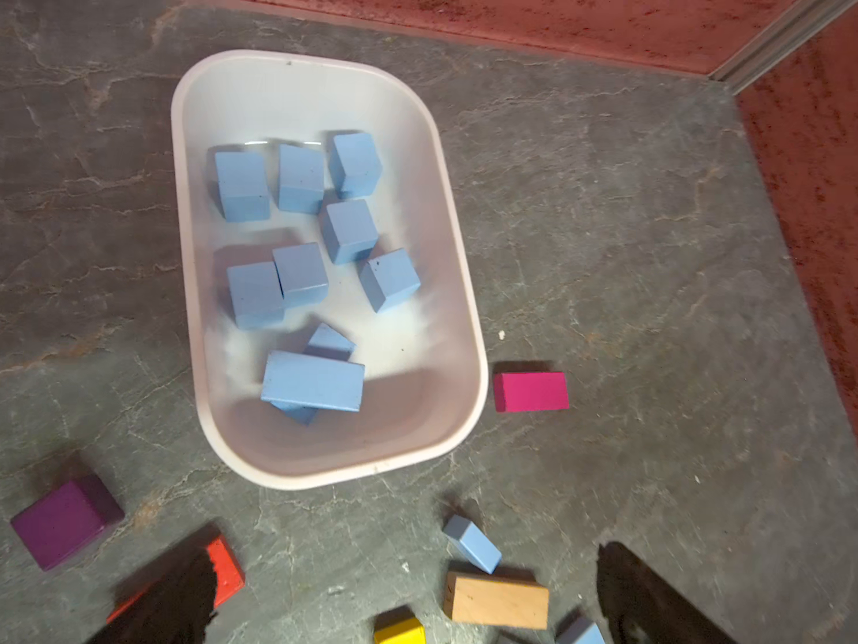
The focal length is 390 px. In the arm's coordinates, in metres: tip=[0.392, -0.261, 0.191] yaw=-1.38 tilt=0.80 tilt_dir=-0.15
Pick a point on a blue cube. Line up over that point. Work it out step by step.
Blue cube: pixel (301, 162)
Spot straight below the gripper: (319, 499)
Offset right in the picture ≈ -0.029 m
Offset up in the picture ≈ 0.208 m
Picture right, in the arm's axes = (cos(yaw), sin(yaw)) = (cos(-1.38), sin(-1.38)) = (0.190, -0.982)
Picture up, in the arm's axes = (-sin(yaw), cos(yaw)) = (0.982, 0.190)
Move = offset right · picture right + offset up · picture up = -0.029 · (0.190, -0.982) + 0.208 · (0.982, 0.190) = (0.199, 0.068) m
Goal = tip + move = (0.392, -0.261) + (0.199, 0.068) = (0.591, -0.193) m
Distance to move = √(0.199² + 0.068²) = 0.210 m
Lined up before the move (within 0.02 m)? 0.210 ≥ 0.02, so no
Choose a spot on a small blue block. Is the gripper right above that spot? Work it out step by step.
Small blue block: pixel (243, 183)
Spot straight below the gripper: (319, 499)
Offset right in the picture ≈ -0.063 m
Offset up in the picture ≈ 0.185 m
Picture right, in the arm's axes = (cos(yaw), sin(yaw)) = (cos(-1.38), sin(-1.38)) = (0.190, -0.982)
Picture up, in the arm's axes = (-sin(yaw), cos(yaw)) = (0.982, 0.190)
Move = offset right · picture right + offset up · picture up = -0.063 · (0.190, -0.982) + 0.185 · (0.982, 0.190) = (0.170, 0.097) m
Goal = tip + move = (0.392, -0.261) + (0.170, 0.097) = (0.562, -0.164) m
Distance to move = √(0.170² + 0.097²) = 0.196 m
Lined up (within 0.02 m)? 0.196 ≥ 0.02, so no
